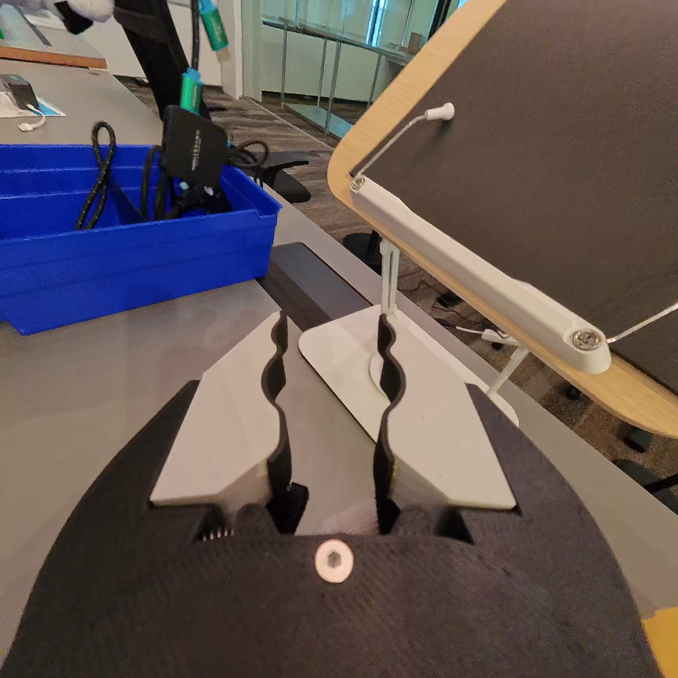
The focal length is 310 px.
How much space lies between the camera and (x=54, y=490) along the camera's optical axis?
21.3 centimetres

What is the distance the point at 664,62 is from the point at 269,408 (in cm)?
31.0

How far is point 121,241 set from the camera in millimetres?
285

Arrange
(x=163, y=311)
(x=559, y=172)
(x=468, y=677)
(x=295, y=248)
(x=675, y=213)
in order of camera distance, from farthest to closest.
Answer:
(x=295, y=248)
(x=163, y=311)
(x=559, y=172)
(x=675, y=213)
(x=468, y=677)

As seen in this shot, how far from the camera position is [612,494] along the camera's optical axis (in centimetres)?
30.6

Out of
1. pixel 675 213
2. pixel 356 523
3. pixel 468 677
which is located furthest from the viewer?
pixel 356 523

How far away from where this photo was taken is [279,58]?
4413 millimetres

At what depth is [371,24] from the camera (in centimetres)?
488.7

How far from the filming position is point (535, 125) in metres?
0.221

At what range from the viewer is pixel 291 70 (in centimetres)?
453.8

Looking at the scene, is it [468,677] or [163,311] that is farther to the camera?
[163,311]

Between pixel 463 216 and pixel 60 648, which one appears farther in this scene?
pixel 463 216

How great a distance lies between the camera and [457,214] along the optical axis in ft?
0.740

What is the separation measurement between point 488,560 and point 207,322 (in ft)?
1.179

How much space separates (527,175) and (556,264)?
68 mm

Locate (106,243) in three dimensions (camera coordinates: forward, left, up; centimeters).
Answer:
(27.7, 20.9, 8.5)

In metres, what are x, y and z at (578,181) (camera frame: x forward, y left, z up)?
(0.198, -0.147, 0.097)

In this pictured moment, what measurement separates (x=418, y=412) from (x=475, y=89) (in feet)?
0.934

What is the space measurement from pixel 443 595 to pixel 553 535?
2.7cm

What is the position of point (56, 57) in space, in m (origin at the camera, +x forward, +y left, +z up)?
(1.196, 1.085, 1.072)

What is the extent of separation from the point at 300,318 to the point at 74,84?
1.389 meters

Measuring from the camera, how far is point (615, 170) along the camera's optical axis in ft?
0.629
